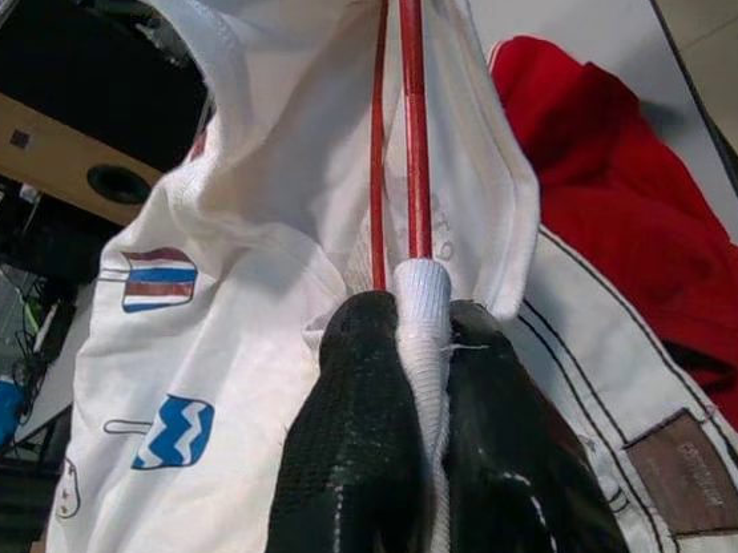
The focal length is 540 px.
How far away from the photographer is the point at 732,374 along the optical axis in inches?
8.12

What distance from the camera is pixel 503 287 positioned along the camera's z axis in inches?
4.57

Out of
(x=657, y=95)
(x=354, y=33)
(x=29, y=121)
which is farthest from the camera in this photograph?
(x=29, y=121)

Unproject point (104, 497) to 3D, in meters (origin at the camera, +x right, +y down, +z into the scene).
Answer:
(-0.124, 0.104, 0.251)

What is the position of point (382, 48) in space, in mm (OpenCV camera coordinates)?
(4, -66, 155)

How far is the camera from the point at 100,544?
0.787 feet

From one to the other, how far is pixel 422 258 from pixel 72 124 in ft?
3.205

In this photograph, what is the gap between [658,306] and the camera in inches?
8.29

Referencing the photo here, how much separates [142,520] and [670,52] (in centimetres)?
37.3

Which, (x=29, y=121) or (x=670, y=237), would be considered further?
(x=29, y=121)

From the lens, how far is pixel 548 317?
0.203 m

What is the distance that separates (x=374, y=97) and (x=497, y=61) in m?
0.207

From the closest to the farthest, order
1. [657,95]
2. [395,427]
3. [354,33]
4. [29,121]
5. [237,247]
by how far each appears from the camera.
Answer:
[395,427], [354,33], [237,247], [657,95], [29,121]

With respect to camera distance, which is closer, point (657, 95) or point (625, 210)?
point (625, 210)

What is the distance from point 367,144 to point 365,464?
0.131m

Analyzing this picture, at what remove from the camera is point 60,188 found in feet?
3.343

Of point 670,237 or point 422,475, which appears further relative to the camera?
point 670,237

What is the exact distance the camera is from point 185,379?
231mm

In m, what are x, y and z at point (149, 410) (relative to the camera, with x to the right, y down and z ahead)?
(-0.101, 0.062, 0.247)

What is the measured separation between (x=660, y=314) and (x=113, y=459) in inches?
9.75

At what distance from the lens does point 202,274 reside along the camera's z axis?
0.229 metres

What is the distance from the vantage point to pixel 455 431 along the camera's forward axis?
6.5 centimetres

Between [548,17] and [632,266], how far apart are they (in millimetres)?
236
